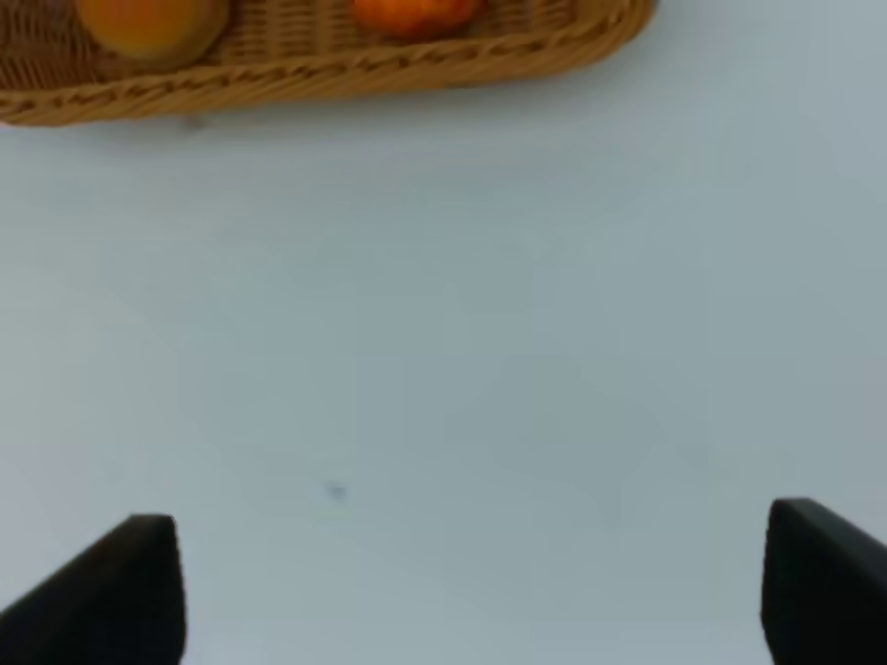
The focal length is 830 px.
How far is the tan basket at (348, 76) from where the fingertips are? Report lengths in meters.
about 0.259 meters
